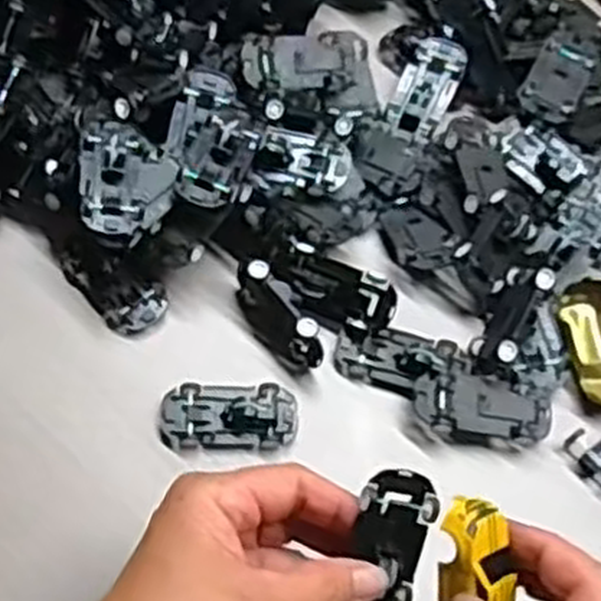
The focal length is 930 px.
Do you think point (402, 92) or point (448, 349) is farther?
point (402, 92)

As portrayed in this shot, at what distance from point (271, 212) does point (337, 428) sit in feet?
0.374

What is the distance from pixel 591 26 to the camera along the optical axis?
59.5 centimetres

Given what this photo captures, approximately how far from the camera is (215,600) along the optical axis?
0.313 m

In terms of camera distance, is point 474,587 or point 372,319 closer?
point 474,587

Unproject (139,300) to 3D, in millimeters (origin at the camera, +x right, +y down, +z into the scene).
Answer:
(-83, 0, 475)

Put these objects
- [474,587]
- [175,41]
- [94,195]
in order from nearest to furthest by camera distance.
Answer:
1. [474,587]
2. [94,195]
3. [175,41]

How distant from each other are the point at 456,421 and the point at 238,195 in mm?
153

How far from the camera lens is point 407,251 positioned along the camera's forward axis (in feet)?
1.633

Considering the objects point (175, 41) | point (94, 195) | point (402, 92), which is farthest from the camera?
point (402, 92)

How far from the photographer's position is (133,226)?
1.465 ft

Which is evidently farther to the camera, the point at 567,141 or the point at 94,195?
the point at 567,141

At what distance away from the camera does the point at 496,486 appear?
45.3cm

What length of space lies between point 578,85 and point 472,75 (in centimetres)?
5.8

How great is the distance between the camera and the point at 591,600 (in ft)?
1.049

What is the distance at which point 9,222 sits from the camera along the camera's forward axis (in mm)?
496

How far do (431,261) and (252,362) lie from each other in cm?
10.7

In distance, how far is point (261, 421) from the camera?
1.458 ft

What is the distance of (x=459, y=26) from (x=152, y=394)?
0.288 meters

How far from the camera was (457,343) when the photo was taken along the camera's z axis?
48.6 centimetres

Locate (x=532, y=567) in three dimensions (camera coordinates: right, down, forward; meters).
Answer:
(0.084, 0.098, 0.344)

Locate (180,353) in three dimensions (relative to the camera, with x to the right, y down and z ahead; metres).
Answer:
(-0.060, 0.027, 0.462)

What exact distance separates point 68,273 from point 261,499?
0.191 metres
